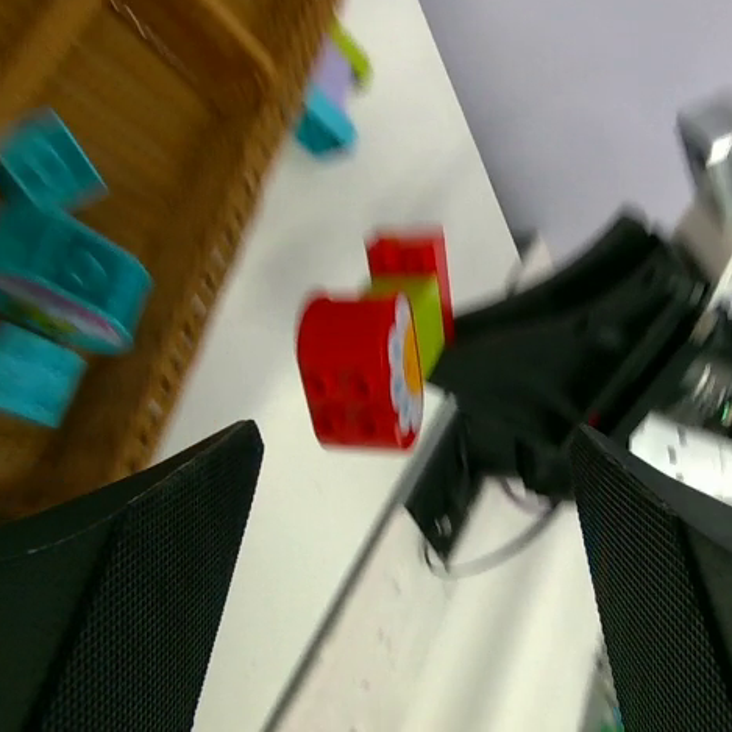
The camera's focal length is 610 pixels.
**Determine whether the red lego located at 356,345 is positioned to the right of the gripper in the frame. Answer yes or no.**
No.

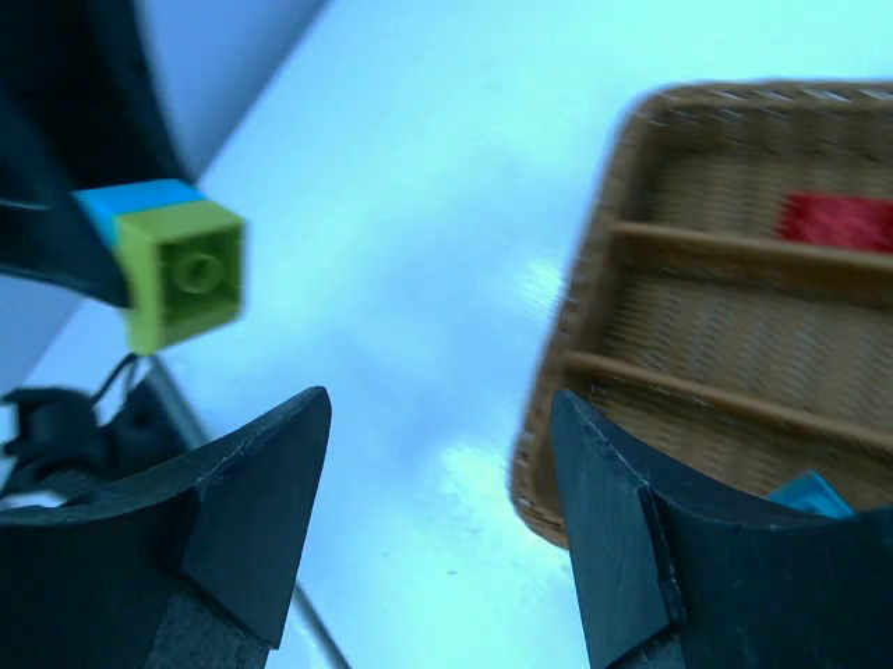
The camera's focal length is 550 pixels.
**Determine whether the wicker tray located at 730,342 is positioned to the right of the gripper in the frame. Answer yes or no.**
Yes.

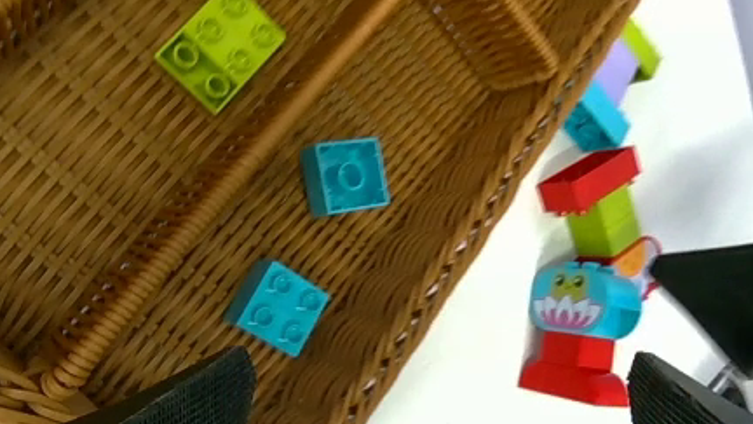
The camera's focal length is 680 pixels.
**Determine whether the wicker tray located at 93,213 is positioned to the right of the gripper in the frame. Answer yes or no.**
No.

